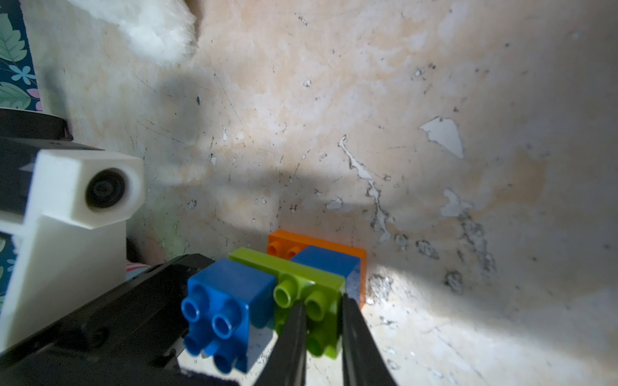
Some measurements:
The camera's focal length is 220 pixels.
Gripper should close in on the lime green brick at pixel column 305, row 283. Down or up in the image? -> up
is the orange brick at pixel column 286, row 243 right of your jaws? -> no
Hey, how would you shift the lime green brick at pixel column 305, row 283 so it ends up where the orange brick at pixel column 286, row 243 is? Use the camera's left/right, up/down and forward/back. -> left by 1.3cm, up by 0.7cm, forward by 3.6cm
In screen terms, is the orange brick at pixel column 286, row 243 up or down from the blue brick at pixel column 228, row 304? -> up
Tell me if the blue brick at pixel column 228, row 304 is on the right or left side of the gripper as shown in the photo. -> left
